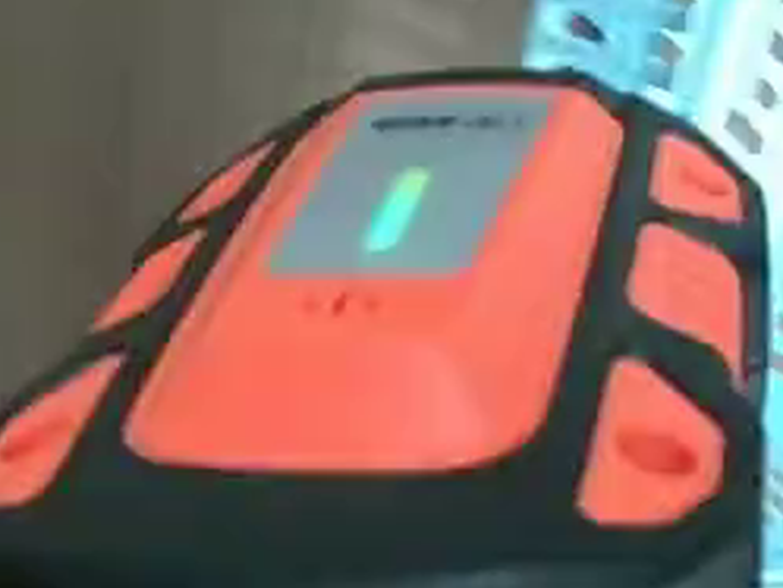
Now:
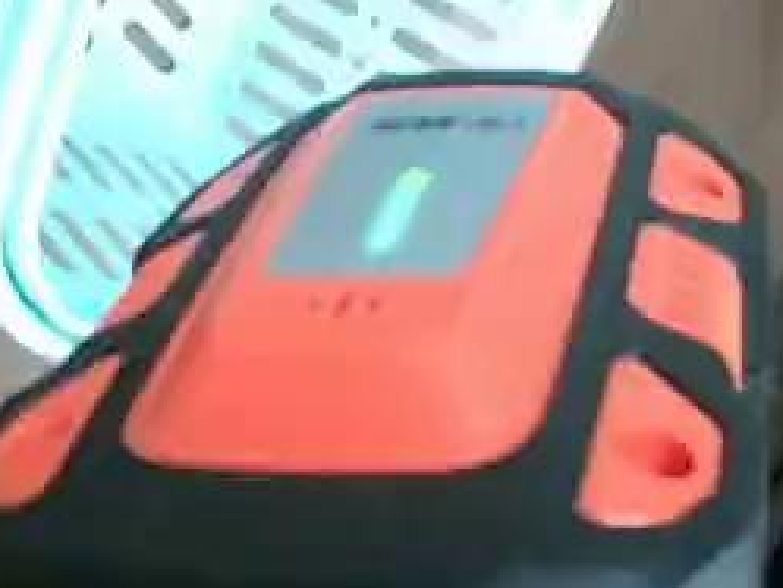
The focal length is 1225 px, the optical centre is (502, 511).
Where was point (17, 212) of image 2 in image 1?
hidden
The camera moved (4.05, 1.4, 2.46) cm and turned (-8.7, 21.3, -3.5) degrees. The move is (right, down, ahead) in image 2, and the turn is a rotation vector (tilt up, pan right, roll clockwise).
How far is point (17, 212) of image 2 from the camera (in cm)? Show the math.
Match in image 1: hidden, so can't triangulate
Depth by eye ~ 36.7 cm
